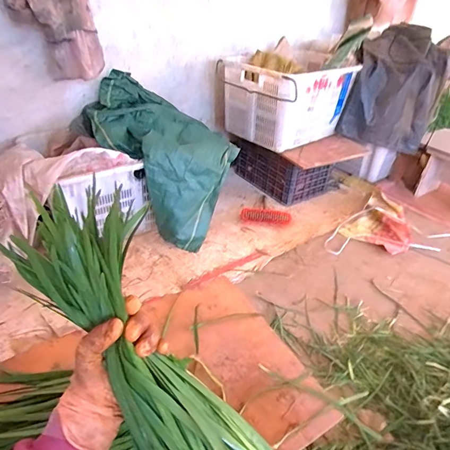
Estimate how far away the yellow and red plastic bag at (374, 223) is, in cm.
165.8
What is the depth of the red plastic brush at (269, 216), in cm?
163.0
